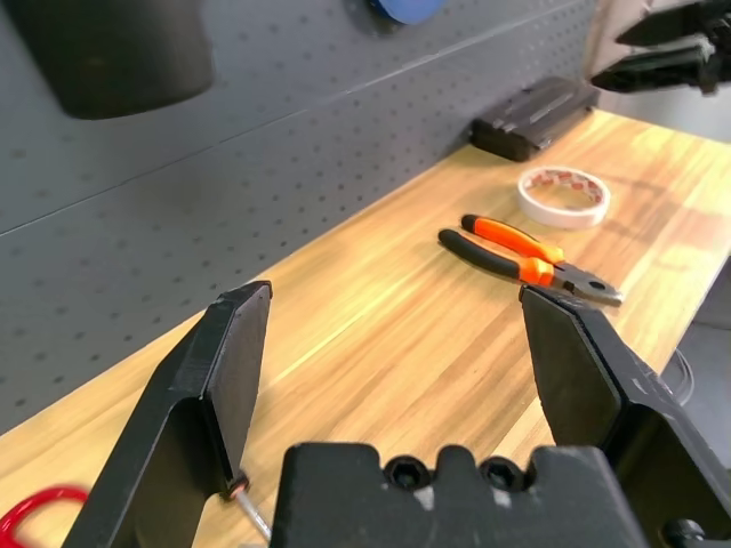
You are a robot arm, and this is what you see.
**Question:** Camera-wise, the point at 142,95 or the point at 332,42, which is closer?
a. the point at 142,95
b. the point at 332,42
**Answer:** a

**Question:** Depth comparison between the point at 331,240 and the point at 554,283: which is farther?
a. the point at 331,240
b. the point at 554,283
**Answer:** a

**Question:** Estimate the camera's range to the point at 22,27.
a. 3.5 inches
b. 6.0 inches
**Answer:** b

